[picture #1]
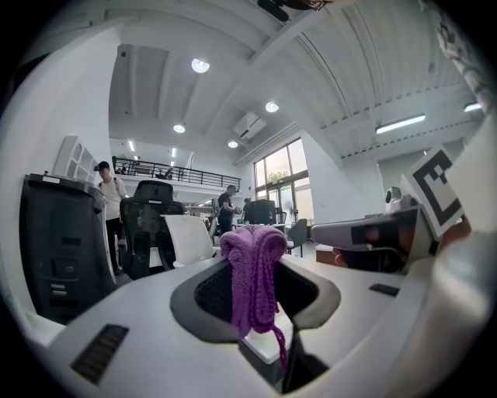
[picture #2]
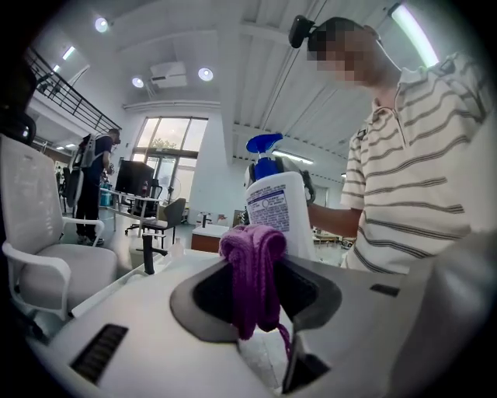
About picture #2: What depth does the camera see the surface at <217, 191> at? Approximately 13.6 feet.
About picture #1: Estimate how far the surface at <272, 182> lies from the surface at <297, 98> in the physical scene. roughly 14.8 feet
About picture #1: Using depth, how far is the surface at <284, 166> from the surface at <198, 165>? ~14.5 feet
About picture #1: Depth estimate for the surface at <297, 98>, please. It's 4.4 feet away.
